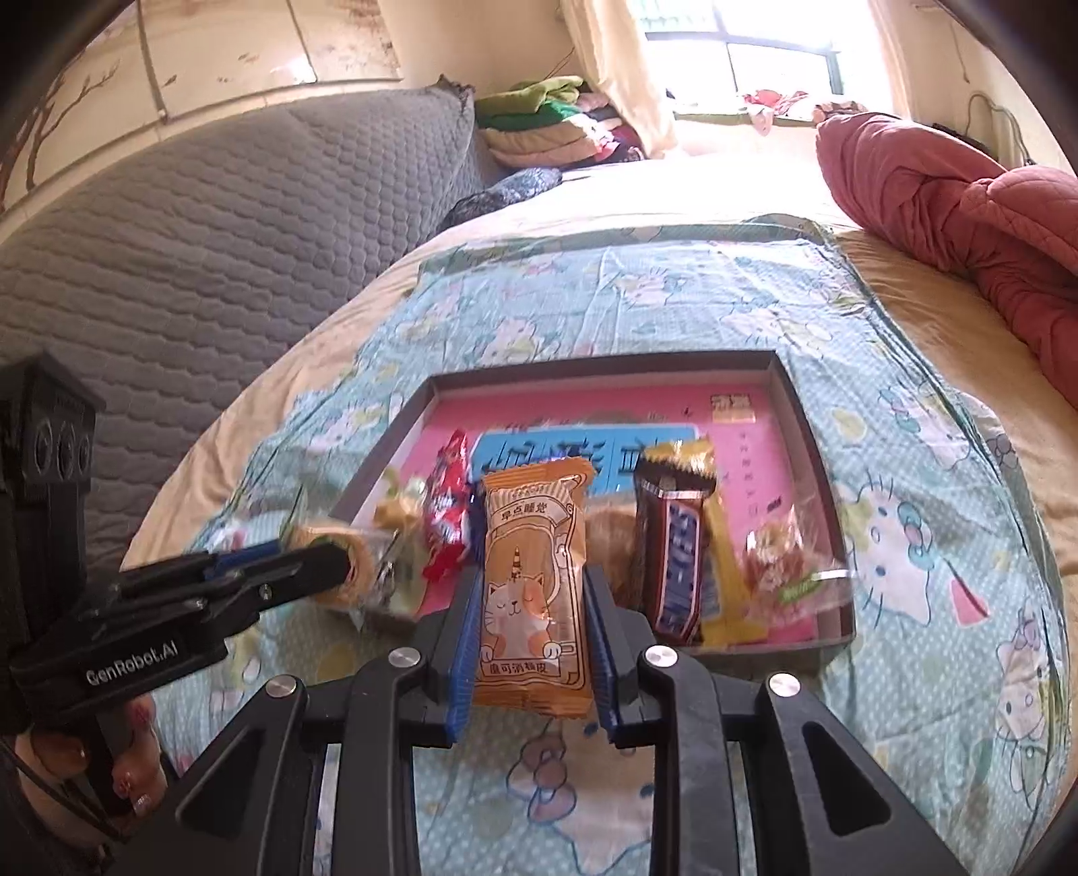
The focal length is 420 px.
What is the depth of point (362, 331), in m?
0.58
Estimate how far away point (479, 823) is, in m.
0.14
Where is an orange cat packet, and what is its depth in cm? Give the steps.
Position in the image: (531, 579)
Edges: (485, 586), (582, 586)
Apparent size = 582 - 485 = 97 px
True size: about 2.6 cm
Distance = focal length * true size / apparent size = 420 * 2.6 / 97 = 11.3 cm
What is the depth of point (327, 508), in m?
0.32
